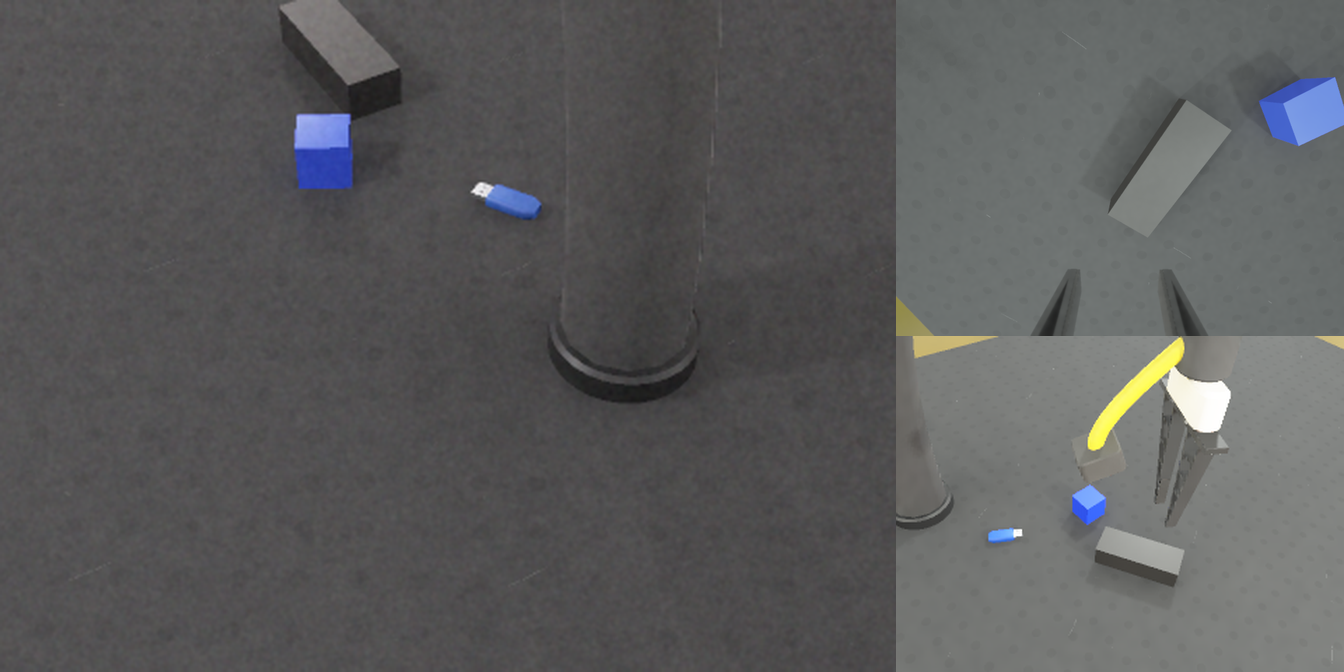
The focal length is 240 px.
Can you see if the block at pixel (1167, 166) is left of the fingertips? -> No.
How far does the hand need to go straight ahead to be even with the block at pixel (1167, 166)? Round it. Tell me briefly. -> About 4 inches.
